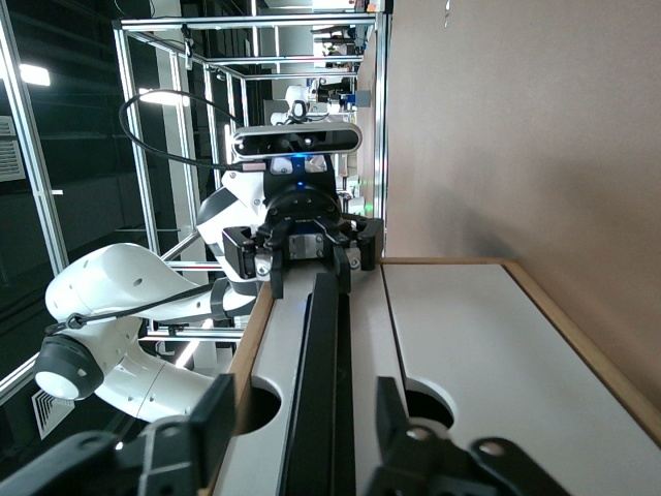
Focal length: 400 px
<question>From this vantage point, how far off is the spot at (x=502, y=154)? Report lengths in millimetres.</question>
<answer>364 millimetres</answer>
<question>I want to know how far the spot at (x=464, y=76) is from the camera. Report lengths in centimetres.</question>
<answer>47.7 centimetres</answer>
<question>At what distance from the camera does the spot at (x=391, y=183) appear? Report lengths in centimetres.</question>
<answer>119.6 centimetres</answer>
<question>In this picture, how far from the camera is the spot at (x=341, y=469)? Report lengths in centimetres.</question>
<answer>13.7 centimetres</answer>
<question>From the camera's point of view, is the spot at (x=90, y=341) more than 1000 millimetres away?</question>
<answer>nope</answer>
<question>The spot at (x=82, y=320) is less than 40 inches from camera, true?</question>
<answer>yep</answer>
